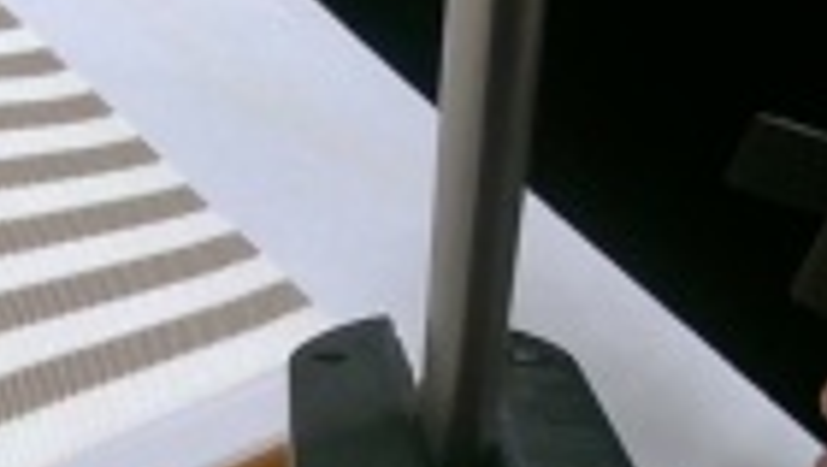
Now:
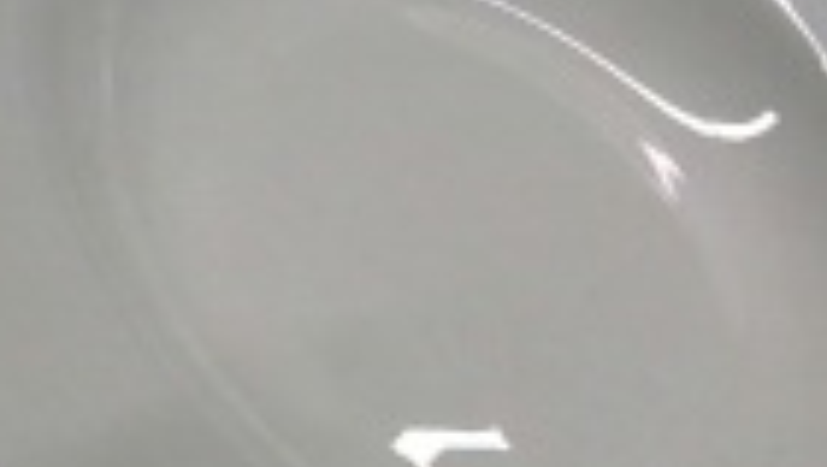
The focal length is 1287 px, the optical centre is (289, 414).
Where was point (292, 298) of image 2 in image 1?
out of view
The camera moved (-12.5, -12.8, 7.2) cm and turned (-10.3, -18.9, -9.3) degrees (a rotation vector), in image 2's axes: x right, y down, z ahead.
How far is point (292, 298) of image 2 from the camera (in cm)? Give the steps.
In image 1: out of view, so can't triangulate
Depth ≈ 17.9 cm
